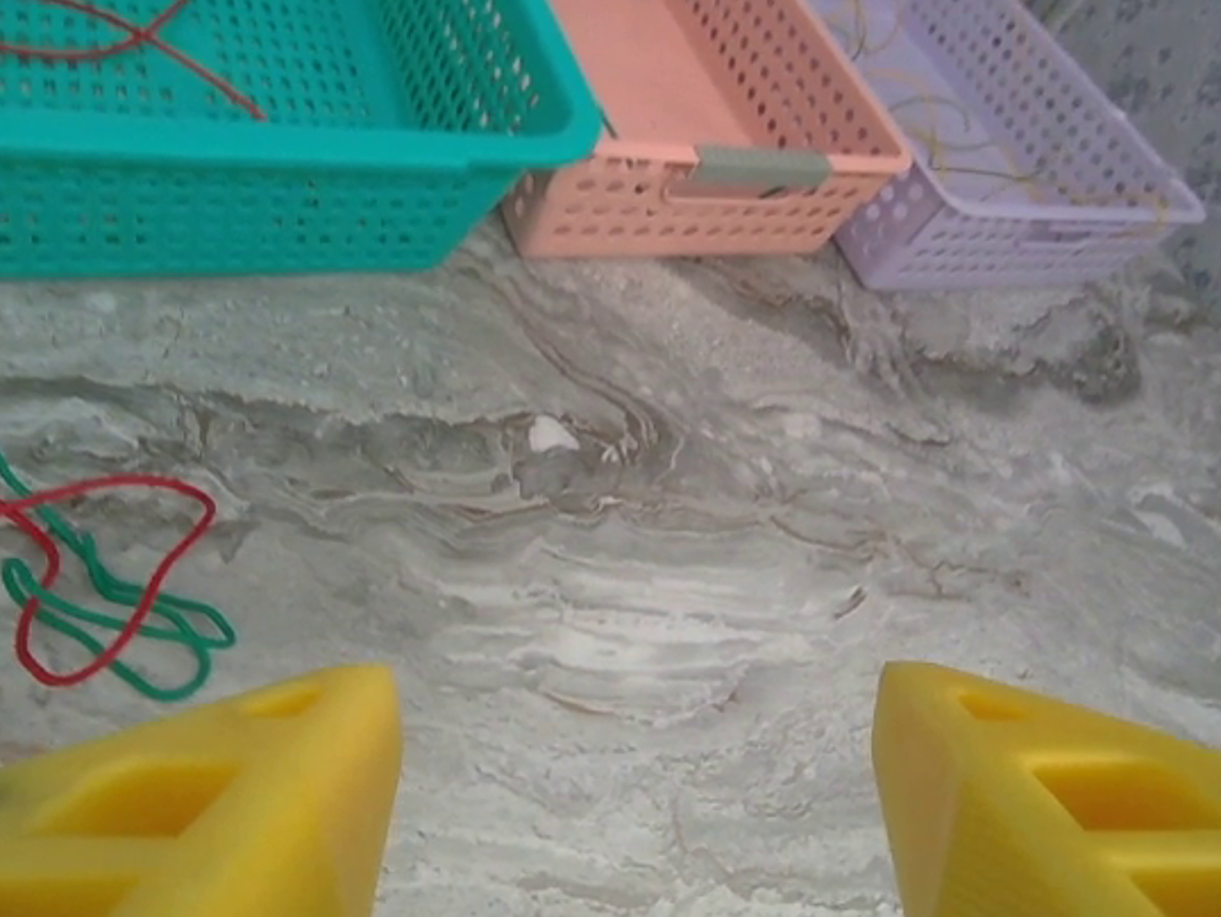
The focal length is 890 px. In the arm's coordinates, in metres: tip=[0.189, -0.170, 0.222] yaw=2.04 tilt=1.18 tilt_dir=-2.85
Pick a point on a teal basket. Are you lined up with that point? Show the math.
Teal basket: at (230, 198)
Spot straight below the gripper: below the picture
Offset right in the picture ≈ -0.090 m
Offset up in the picture ≈ 0.209 m
Picture right, in the arm's axes = (cos(yaw), sin(yaw)) = (cos(2.04), sin(2.04)) = (-0.452, 0.892)
Picture up, in the arm's axes = (-sin(yaw), cos(yaw)) = (-0.892, -0.452)
Move = offset right * picture right + offset up * picture up = -0.090 * (-0.452, 0.892) + 0.209 * (-0.892, -0.452) = (-0.146, -0.175) m
New position = tip + move = (0.189, -0.170) + (-0.146, -0.175) = (0.043, -0.345) m
Distance to move = sqrt((-0.146)^2 + (-0.175)^2) = 0.228 m
Lined up (within 0.02 m)? 0.228 >= 0.02, so no
